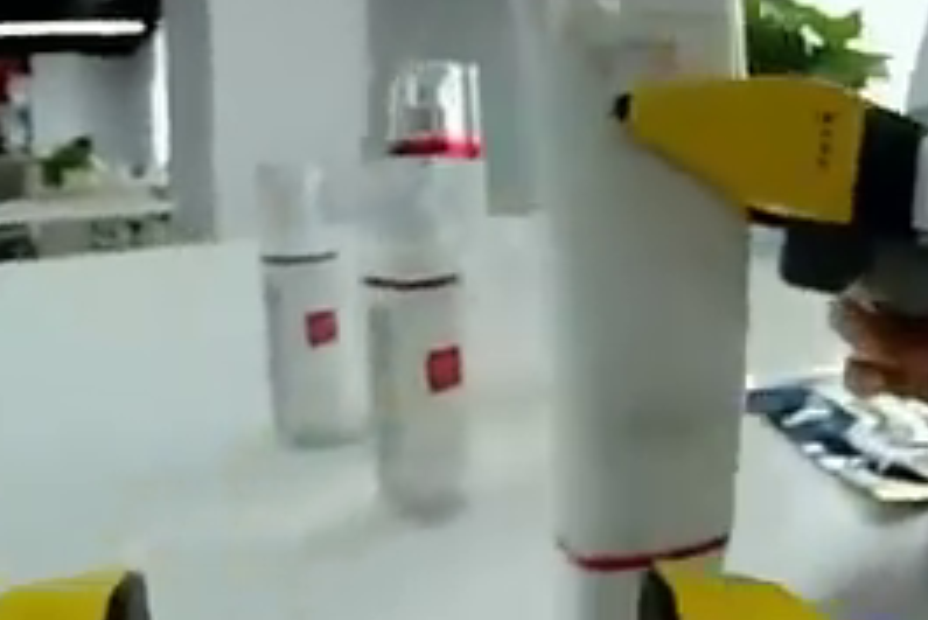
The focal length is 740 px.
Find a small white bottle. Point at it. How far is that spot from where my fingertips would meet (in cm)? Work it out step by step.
Where the fingertips would meet: at (361, 522), depth ≈ 12.4 cm
Small white bottle: at (414, 271), depth ≈ 24.1 cm
Ahead = object depth − fingertip depth = 24.1 − 12.4 = 11.7 cm
Right of the fingertips ≈ 1.5 cm
Down from the fingertips ≈ -3.9 cm
Total distance = √(ahead² + right² + down²) = √(11.7² + 1.5² + (-3.9)²) = 12.4 cm
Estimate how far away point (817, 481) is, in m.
0.238
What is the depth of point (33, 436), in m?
0.322
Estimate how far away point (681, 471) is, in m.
0.141
